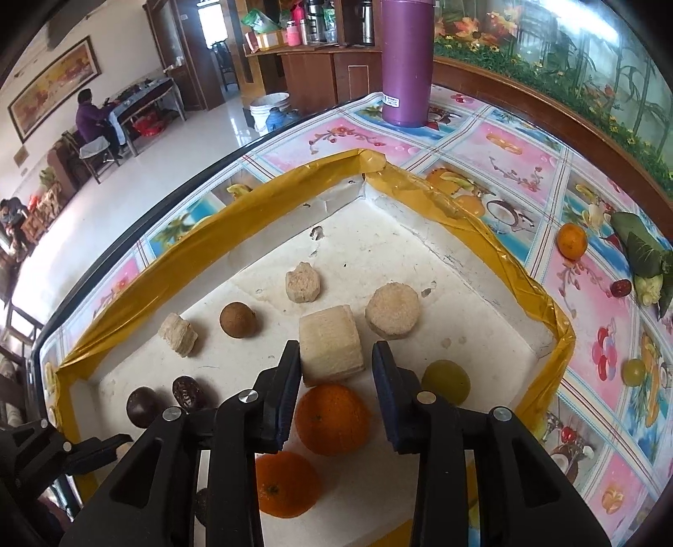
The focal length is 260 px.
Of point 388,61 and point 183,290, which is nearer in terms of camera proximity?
point 183,290

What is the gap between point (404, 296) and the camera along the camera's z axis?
0.442ft

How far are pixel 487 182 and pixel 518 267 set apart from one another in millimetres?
143

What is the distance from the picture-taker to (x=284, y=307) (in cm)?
15.7

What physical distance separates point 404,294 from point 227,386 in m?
0.114

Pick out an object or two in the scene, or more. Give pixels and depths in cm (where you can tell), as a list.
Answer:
- green fruit (446,381): 10.8 cm
- purple bottle (406,59)
- green grape (633,371)
- beige cube (329,345): 10.9 cm
- red date (621,288)

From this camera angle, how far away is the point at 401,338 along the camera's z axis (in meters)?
0.140

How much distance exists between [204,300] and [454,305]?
164mm

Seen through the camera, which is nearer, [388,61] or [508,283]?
[508,283]

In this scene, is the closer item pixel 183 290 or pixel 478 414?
pixel 478 414

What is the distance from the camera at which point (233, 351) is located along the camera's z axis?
0.144 meters

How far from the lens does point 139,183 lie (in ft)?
5.990

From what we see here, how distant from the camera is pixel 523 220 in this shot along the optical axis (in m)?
0.184

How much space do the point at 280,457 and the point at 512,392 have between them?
0.420ft

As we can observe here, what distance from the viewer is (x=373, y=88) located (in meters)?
1.045

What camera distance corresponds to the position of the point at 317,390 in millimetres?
108

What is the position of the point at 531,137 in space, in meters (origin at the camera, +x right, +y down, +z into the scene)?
(0.281, -0.205, 0.245)

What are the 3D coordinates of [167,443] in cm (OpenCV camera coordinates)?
(-4.6, 4.4, 4.9)
